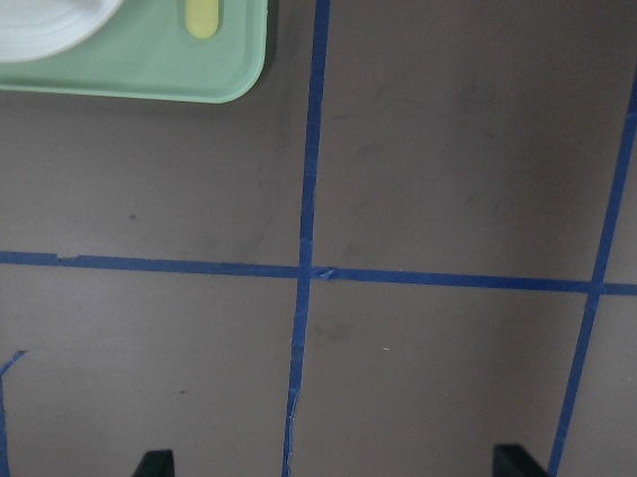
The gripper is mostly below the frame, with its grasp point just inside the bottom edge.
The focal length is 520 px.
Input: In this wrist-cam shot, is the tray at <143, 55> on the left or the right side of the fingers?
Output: My answer: left.
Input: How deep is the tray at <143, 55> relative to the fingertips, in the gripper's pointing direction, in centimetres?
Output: 21.8 centimetres along the approach axis.
